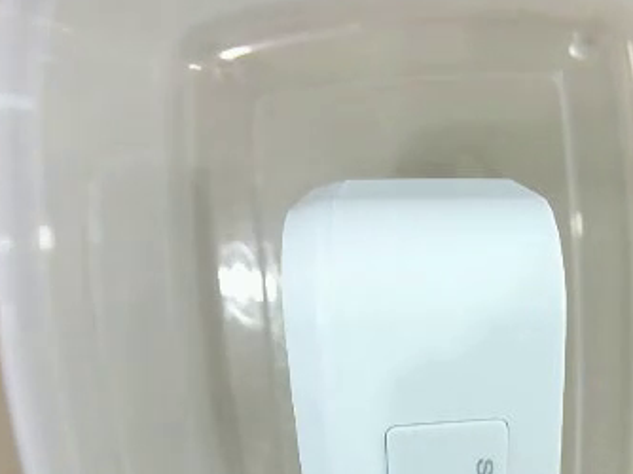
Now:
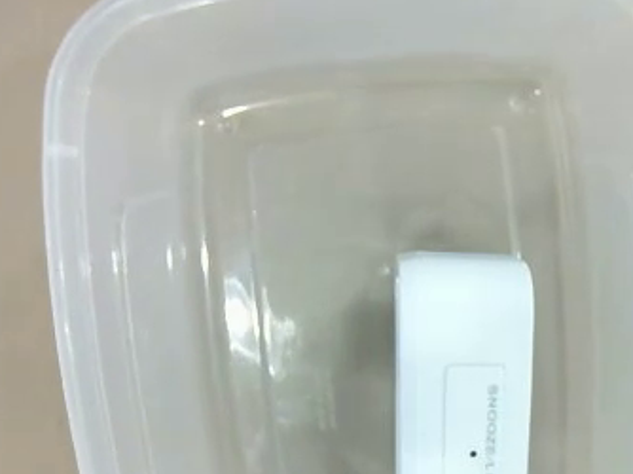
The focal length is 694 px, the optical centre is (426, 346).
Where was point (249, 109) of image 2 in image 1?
[255, 50]
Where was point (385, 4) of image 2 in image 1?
out of view
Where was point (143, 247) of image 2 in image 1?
[122, 220]
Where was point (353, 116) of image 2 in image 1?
[382, 59]
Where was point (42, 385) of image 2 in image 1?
hidden
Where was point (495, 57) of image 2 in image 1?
out of view
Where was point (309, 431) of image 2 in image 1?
hidden
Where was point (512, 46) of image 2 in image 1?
out of view
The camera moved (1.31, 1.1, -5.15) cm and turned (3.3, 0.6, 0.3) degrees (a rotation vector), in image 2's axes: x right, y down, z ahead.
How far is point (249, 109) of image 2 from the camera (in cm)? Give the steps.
Same point in image 1: (255, 50)
Lens distortion: too large to triangulate
Depth ≈ 29.0 cm
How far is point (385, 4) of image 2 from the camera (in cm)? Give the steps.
Same point in image 1: out of view, so can't triangulate
Depth ≈ 21.5 cm
